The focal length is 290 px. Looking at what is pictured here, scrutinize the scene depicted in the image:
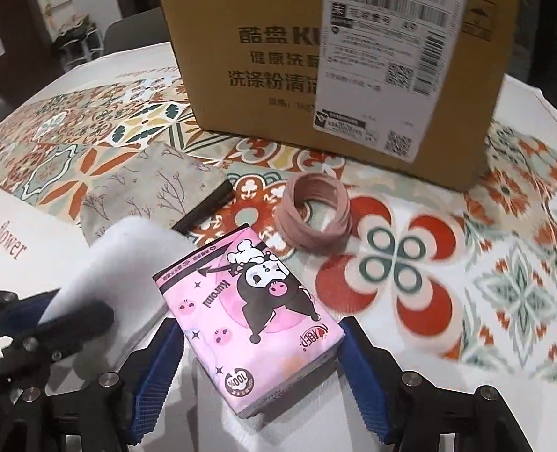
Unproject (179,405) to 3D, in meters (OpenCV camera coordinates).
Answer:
(-0.044, 0.081, 0.107)

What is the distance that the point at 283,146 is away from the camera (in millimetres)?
223

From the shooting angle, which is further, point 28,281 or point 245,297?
point 28,281

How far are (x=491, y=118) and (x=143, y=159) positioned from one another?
0.234 m

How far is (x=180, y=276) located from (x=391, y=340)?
100 mm

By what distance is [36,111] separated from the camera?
1.558 ft

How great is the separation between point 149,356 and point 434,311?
0.131 metres

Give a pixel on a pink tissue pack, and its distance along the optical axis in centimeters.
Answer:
(249,320), 10.1 centimeters

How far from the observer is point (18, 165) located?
294 mm

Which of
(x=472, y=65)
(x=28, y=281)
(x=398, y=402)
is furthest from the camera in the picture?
(x=28, y=281)

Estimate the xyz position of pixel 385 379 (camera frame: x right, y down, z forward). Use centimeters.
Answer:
(3.4, 4.7, 7.6)

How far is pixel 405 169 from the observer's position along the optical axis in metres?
0.186

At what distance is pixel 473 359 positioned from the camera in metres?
0.108

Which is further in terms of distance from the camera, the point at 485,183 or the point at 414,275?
the point at 485,183

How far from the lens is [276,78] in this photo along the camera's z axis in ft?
0.578

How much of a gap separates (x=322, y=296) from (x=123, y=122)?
0.308 meters

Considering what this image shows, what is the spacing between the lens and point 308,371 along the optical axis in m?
0.098

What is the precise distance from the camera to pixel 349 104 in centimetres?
16.9
